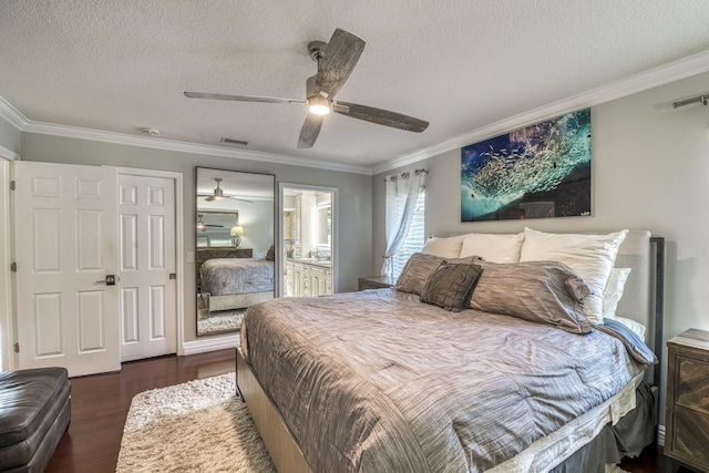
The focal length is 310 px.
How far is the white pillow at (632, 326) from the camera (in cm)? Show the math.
Endpoints: (615, 316), (645, 339)
True size ≈ 24.2 cm
Apparent size = √((645 - 615)² + (339 - 316)²) = 38 px
Distance = focal length × true size / apparent size = 310 × 24.2 / 38 = 197.4 cm
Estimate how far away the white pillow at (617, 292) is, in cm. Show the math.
Endpoints: (622, 267), (605, 318)
True size ≈ 35.0 cm
Apparent size = √((622 - 605)² + (318 - 267)²) = 54 px
Distance = focal length × true size / apparent size = 310 × 35.0 / 54 = 200.9 cm
